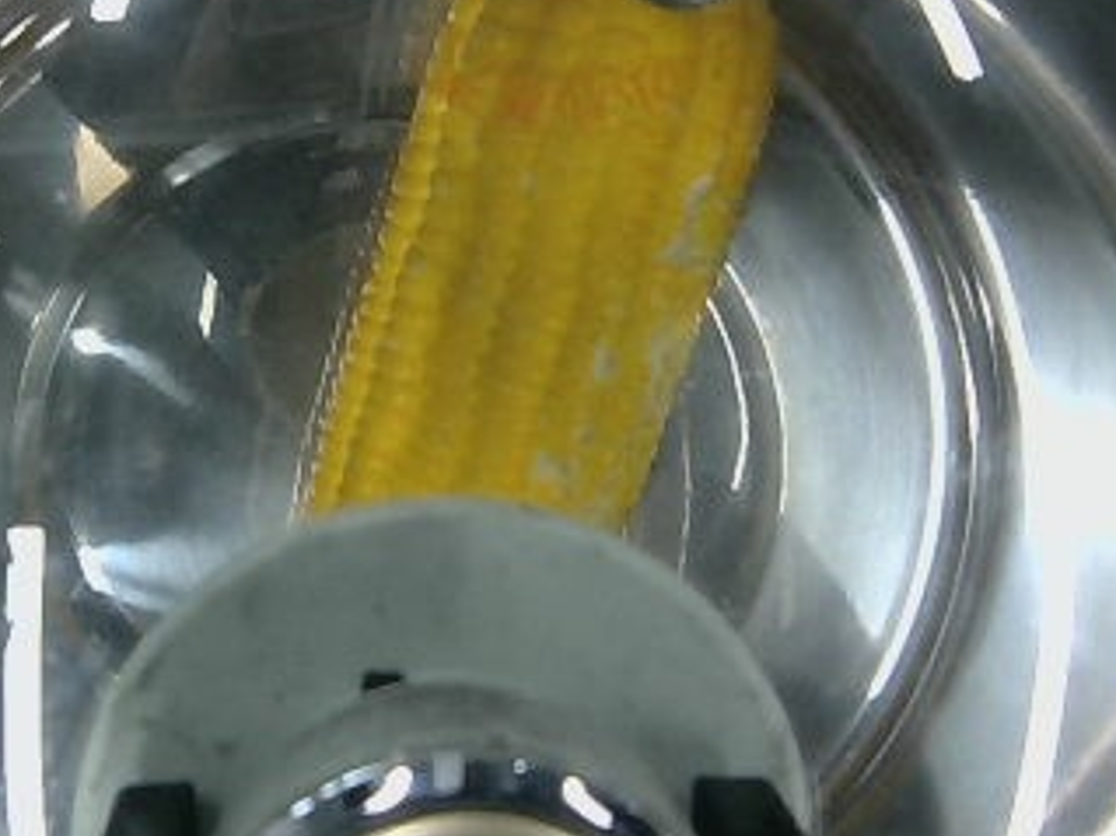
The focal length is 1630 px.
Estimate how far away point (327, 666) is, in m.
0.150
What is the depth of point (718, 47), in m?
0.224
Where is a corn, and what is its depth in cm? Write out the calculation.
Position in the image: (589, 124)
Endpoints: (387, 204), (701, 303)
Span in the image = √((701 - 387)² + (303 - 204)²) = 329 px
Real span ≈ 4.7 cm
Depth = focal length · real span / span in the image = 1630 · 4.7 / 329 = 23.3 cm
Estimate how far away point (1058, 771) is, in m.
0.232
